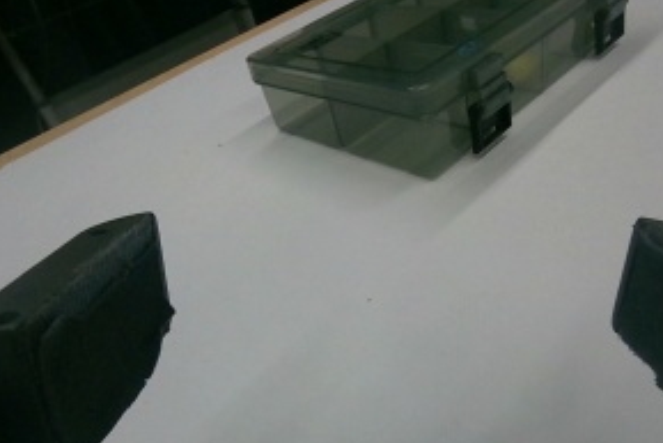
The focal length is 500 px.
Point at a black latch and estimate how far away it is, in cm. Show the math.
Pixel: (489, 109)
Edges: (489, 56), (489, 143)
Span in pixels = 143 − 56 = 87 px
True span ≈ 4.0 cm
Distance = focal length × true span ÷ span in pixels = 500 × 4.0 ÷ 87 = 23.0 cm
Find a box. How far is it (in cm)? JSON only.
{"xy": [400, 79], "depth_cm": 21.4}
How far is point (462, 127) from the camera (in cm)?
23.0
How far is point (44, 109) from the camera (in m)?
1.49
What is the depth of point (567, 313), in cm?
16.2
